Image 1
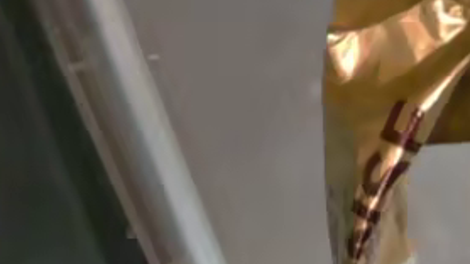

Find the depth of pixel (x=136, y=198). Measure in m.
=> That's 0.216 m.
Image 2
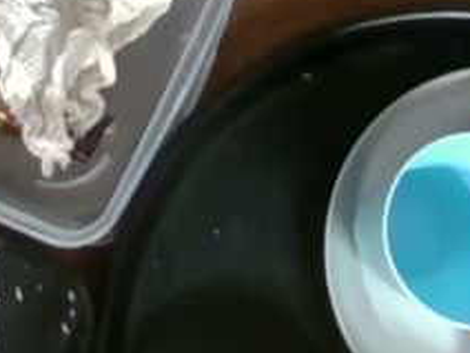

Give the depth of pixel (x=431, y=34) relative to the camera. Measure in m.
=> Somewhere near 0.382 m.
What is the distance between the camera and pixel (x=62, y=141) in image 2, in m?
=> 0.313 m, roughly.
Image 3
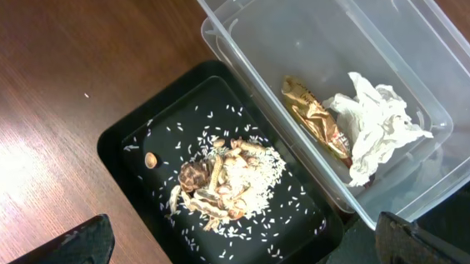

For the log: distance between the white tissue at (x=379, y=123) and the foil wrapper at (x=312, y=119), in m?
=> Close to 0.076 m.
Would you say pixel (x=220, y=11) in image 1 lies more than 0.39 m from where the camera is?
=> no
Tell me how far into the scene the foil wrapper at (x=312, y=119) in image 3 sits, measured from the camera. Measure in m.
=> About 0.328 m.
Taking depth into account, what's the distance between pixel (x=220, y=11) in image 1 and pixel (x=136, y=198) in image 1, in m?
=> Approximately 0.084 m.
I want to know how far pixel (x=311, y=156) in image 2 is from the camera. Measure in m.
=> I'd estimate 0.377 m.
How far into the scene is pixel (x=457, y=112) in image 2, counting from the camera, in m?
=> Roughly 0.382 m.
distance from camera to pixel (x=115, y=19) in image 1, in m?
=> 0.225 m.
